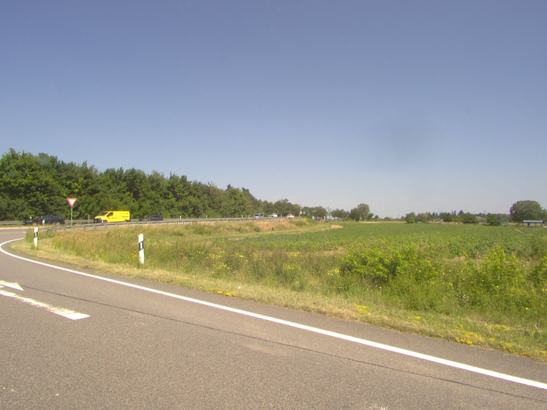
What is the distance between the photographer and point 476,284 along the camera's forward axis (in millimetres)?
7578

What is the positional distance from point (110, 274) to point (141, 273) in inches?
32.8

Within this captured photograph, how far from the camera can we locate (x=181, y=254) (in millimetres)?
11877

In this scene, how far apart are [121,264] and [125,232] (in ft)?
89.4

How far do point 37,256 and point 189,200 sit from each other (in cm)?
6083

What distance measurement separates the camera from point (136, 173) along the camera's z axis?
64951 millimetres

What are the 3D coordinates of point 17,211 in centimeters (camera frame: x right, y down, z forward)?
(-3504, 86, 4408)

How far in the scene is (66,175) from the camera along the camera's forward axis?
52635 mm

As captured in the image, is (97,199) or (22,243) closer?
(22,243)

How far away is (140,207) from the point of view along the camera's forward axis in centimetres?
6427

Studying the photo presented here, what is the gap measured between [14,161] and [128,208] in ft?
59.2

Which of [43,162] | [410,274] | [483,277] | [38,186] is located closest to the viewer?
[483,277]

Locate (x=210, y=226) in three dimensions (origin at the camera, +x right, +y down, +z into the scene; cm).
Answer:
(-1027, 339, 5407)

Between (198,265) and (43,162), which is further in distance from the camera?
(43,162)

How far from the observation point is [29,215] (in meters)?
45.1

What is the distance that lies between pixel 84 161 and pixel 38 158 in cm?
980

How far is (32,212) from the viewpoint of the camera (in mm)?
45738

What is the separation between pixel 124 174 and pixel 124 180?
4.81ft

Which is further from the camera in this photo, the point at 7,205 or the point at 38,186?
the point at 38,186

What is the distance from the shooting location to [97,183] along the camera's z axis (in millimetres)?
54511

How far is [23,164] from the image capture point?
45.7 metres

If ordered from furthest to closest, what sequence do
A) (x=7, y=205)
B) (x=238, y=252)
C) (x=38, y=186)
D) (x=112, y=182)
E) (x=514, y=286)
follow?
1. (x=112, y=182)
2. (x=38, y=186)
3. (x=7, y=205)
4. (x=238, y=252)
5. (x=514, y=286)

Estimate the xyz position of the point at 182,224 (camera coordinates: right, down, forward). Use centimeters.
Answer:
(-1404, 289, 5116)
